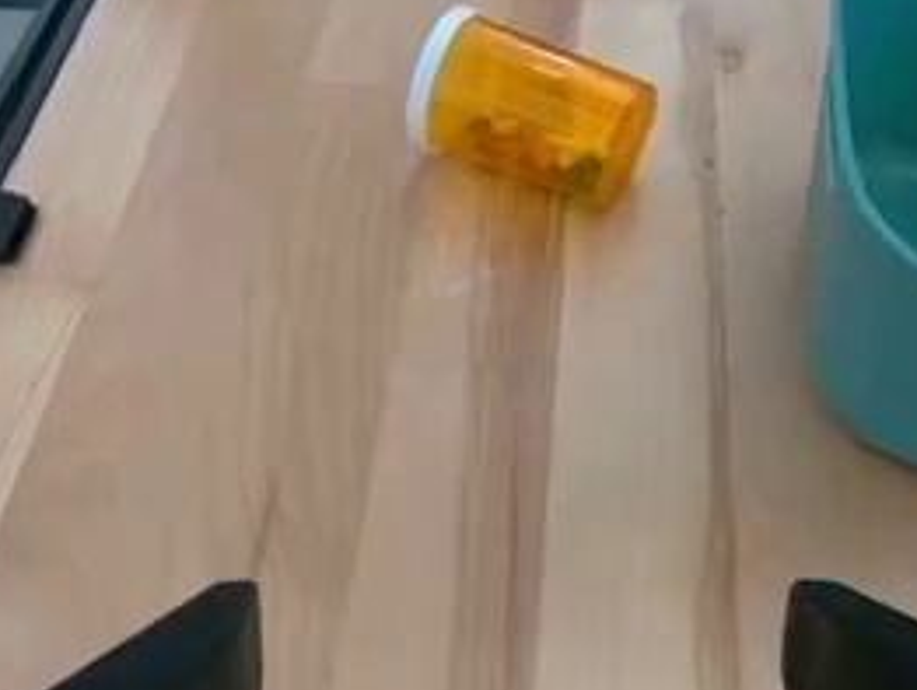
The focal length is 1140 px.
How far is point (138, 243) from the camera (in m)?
0.352
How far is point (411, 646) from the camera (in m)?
0.269
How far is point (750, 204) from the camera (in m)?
0.352
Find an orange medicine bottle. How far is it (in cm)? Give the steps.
Pixel: (526, 110)
Opposite edges: (418, 66), (638, 158)
Span in the image = √((638 - 418)² + (158 - 66)²) = 238 px
Real span ≈ 7.2 cm
Distance from the camera = focal length · real span / span in the image = 1140 · 7.2 / 238 = 34.5 cm
